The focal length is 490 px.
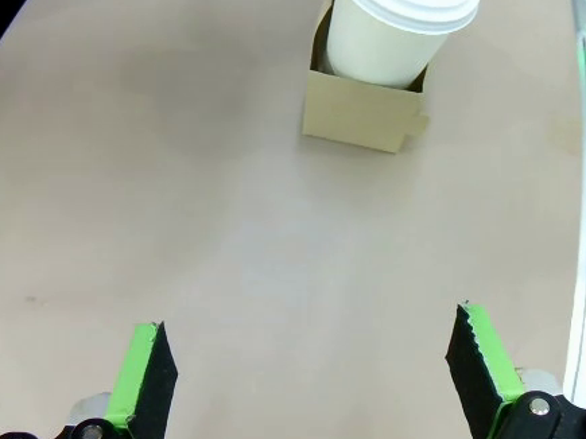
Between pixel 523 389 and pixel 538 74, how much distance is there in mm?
439

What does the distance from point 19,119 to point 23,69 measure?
0.200ft

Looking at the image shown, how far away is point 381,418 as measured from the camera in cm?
33.4

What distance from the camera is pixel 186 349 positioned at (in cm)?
34.7

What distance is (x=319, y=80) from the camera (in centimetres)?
33.2

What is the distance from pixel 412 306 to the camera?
363 millimetres

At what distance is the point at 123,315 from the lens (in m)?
0.35

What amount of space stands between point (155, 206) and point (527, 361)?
0.32m

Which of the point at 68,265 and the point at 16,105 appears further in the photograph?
the point at 16,105

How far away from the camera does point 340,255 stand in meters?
0.38

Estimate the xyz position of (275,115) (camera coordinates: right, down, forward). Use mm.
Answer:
(-15, -90, 414)

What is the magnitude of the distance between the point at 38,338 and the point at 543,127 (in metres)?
0.48

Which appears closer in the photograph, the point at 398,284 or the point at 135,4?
the point at 398,284

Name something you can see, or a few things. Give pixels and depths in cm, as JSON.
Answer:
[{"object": "carrier", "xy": [365, 109], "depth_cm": 35.5}]

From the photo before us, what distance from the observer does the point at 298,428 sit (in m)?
0.33

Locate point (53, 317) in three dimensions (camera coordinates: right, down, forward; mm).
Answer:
(-189, 78, 350)

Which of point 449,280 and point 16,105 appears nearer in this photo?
point 449,280

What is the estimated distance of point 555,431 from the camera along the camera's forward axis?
0.09 metres
